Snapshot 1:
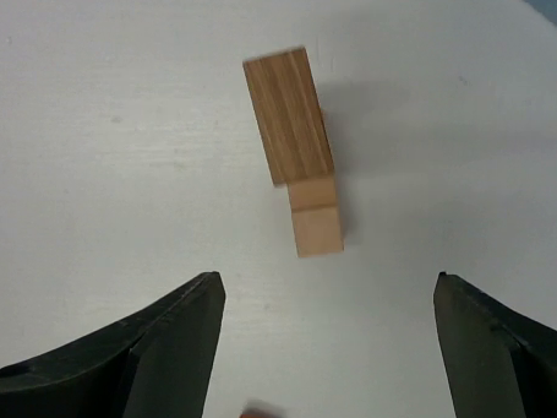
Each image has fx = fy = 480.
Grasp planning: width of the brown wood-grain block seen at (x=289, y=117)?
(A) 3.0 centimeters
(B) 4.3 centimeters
A
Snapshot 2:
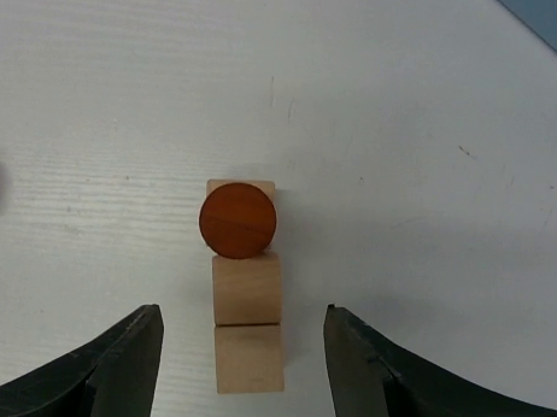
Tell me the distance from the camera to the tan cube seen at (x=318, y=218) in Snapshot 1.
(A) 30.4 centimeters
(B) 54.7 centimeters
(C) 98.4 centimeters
A
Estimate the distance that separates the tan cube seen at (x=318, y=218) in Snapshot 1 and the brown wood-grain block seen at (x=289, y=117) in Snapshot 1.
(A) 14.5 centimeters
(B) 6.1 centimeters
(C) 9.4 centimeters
C
